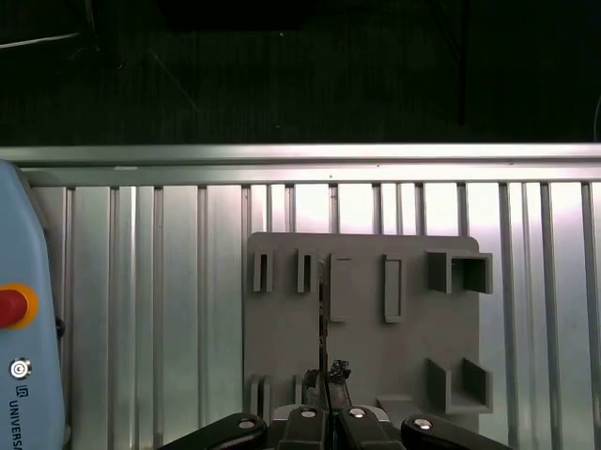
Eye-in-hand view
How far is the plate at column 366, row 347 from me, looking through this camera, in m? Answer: about 0.326 metres
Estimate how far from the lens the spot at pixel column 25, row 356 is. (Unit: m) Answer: about 0.291 metres
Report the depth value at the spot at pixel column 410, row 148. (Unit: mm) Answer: about 341 millimetres
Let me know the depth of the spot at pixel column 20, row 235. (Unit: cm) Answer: about 29.4 centimetres
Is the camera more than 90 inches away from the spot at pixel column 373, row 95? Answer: no
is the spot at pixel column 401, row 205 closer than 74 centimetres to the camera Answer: yes
